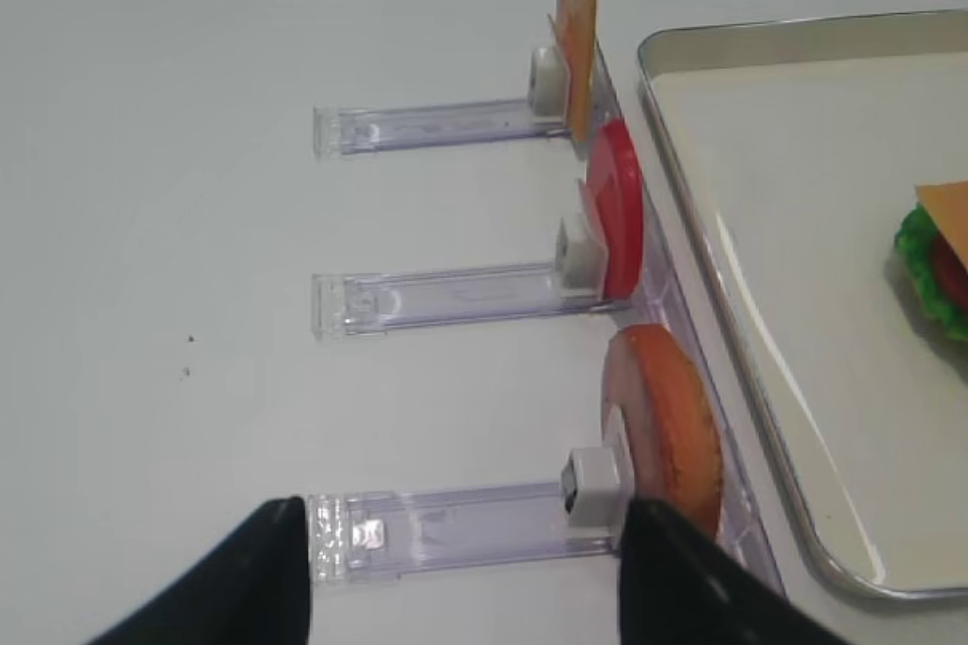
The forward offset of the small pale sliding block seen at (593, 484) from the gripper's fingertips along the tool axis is 6 inches.
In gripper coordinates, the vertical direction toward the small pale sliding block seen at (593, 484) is down.
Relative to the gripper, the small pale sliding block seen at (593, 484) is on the right.
